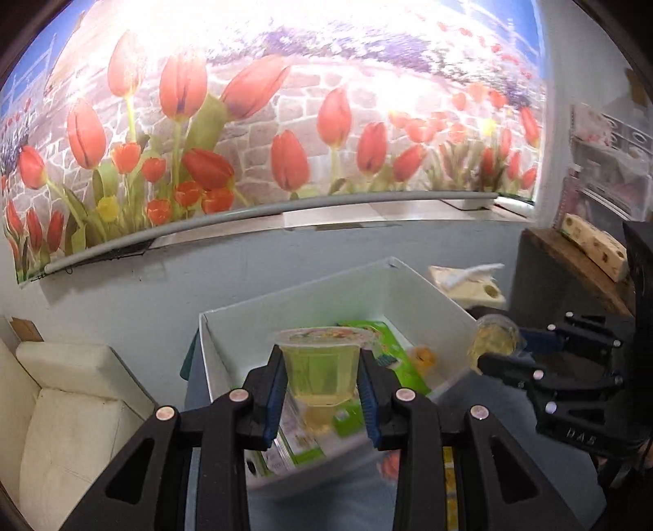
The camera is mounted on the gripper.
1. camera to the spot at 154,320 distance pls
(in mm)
498 mm
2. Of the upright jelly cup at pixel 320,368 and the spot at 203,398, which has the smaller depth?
the upright jelly cup at pixel 320,368
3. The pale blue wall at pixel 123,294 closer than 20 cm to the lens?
no
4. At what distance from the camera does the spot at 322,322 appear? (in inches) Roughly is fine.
14 in
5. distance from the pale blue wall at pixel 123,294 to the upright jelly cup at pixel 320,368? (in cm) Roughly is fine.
57 cm
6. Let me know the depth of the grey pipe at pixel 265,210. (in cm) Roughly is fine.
39 cm
